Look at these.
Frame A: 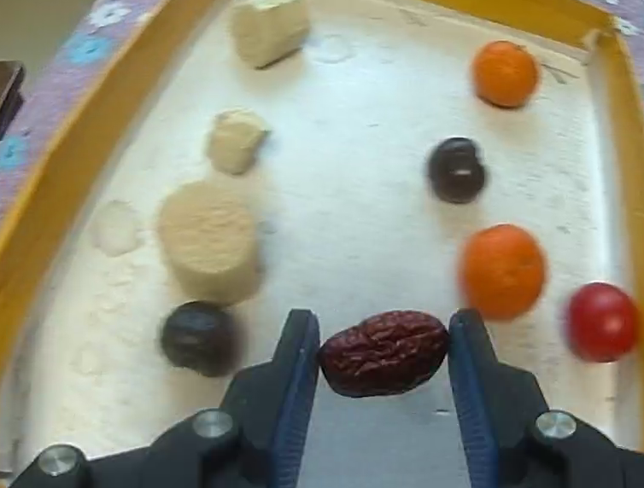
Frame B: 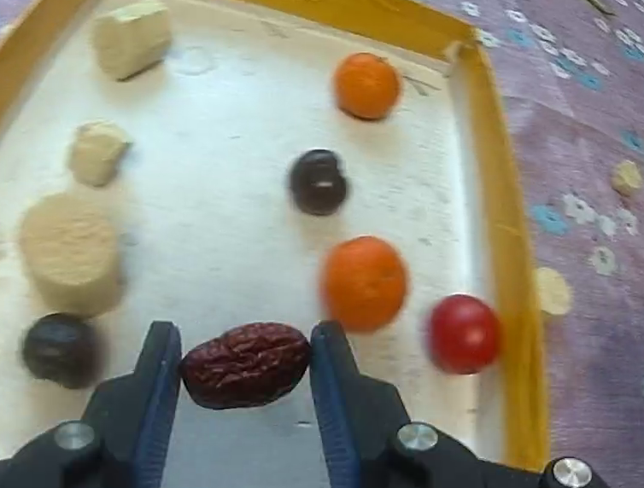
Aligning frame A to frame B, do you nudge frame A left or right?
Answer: left
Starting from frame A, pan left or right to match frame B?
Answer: right
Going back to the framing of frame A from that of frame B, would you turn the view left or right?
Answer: left
